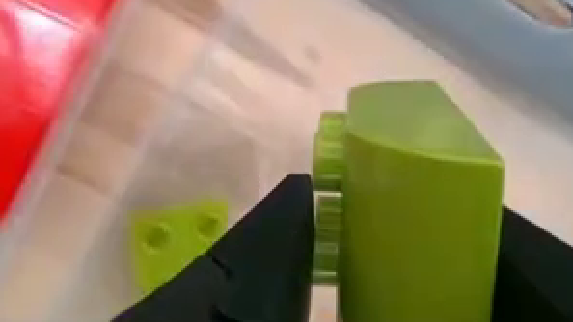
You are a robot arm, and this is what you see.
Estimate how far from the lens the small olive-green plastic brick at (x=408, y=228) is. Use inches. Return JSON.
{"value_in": 3.1}
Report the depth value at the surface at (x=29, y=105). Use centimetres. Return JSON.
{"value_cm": 16.9}
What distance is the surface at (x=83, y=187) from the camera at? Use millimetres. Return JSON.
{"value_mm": 206}
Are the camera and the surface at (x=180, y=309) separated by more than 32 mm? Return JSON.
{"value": true}
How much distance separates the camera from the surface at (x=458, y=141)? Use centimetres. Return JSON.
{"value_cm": 8.3}
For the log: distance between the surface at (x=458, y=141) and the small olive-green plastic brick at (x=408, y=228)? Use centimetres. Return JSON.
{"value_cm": 1.4}
